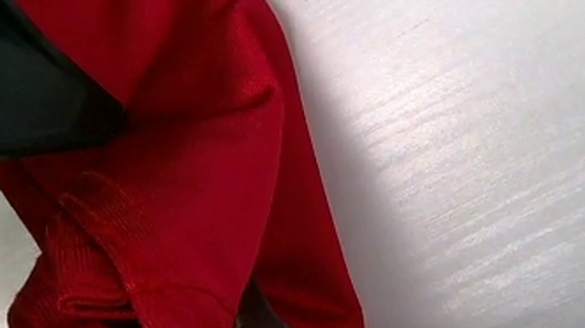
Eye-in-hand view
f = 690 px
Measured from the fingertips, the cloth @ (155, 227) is 2.0 centimetres away.
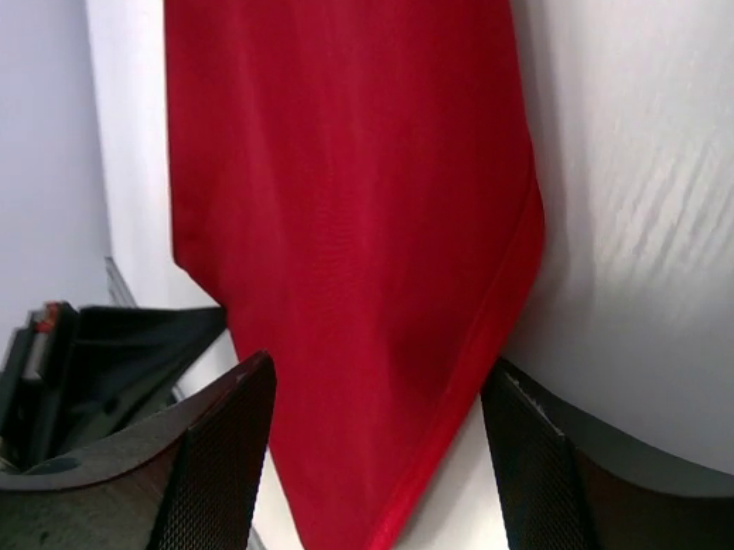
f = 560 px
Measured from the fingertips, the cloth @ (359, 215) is 4.9 centimetres away.
